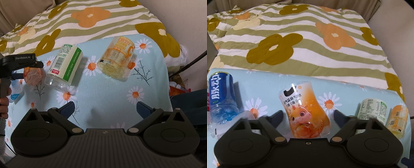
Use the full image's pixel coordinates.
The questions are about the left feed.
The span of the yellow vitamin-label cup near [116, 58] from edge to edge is 53 mm.
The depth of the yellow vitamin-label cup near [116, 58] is 175 mm.
